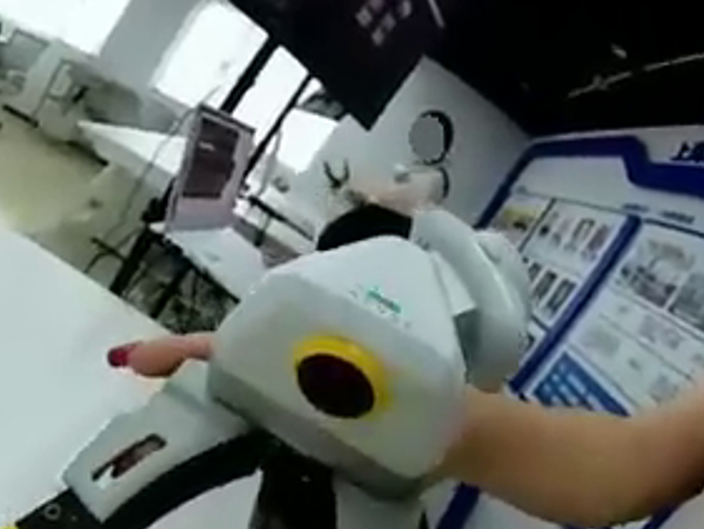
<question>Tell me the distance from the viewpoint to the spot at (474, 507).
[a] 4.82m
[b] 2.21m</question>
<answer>b</answer>
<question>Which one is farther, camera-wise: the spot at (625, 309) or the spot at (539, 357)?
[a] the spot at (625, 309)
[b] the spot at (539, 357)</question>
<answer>b</answer>
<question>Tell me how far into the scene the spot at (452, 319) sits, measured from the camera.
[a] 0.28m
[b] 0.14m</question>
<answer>b</answer>
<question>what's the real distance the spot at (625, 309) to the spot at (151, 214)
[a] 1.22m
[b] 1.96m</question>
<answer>b</answer>
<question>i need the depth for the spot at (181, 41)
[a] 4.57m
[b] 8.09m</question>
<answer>a</answer>
